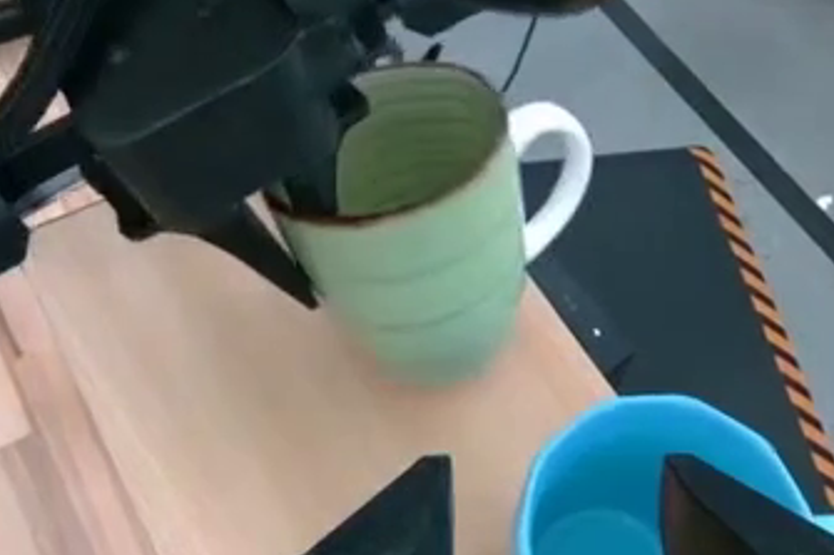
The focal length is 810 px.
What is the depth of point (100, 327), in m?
0.348
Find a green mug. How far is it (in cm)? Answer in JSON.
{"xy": [414, 257], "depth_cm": 26.4}
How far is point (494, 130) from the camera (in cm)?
26.6
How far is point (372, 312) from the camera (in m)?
0.284
